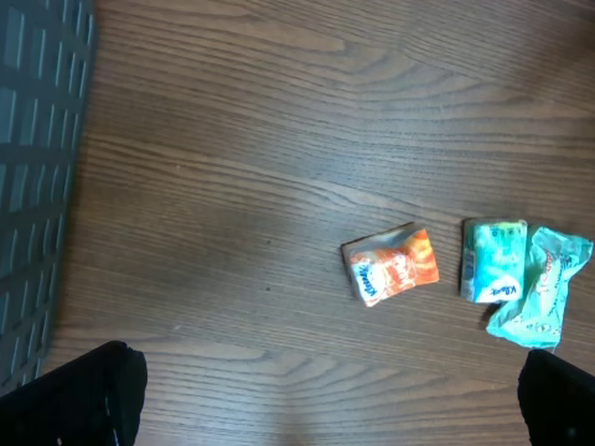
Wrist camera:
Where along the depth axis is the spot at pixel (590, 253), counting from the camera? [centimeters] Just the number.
35.2
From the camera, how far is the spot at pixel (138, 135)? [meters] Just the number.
0.341
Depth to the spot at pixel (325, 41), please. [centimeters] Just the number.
34.3
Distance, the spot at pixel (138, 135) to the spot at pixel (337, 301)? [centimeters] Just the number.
22.4
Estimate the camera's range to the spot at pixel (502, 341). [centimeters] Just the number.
38.9
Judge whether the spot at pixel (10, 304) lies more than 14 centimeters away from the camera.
Yes
